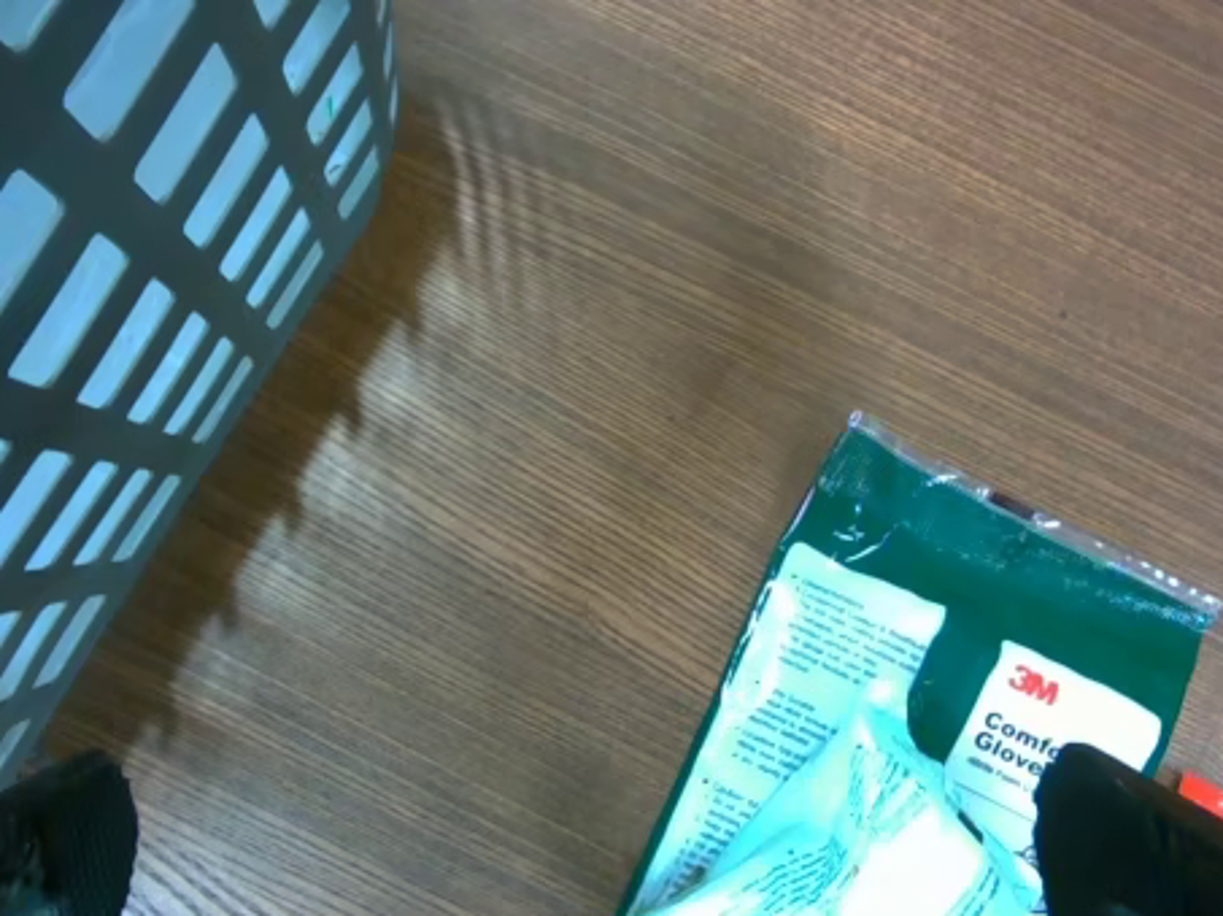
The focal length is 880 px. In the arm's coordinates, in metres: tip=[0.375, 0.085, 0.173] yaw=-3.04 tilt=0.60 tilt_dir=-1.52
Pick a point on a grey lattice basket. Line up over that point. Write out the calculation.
Grey lattice basket: at (52, 187)
Where the gripper would land: (566, 676)
Offset right in the image ≈ -0.075 m
Offset up in the image ≈ 0.077 m
Image right, in the arm's axes = (cos(yaw), sin(yaw)) = (cos(-3.04), sin(-3.04)) = (-0.995, -0.101)
Image up, in the arm's axes = (-sin(yaw), cos(yaw)) = (0.101, -0.995)
Move = offset right × image right + offset up × image up = -0.075 × (-0.995, -0.101) + 0.077 × (0.101, -0.995) = (0.082, -0.069) m
Target = tip + move = (0.375, 0.085) + (0.082, -0.069) = (0.457, 0.016) m
Distance to move = √(0.082² + (-0.069)²) = 0.107 m
Lined up before moving (within 0.02 m)? 0.107 ≥ 0.02, so no
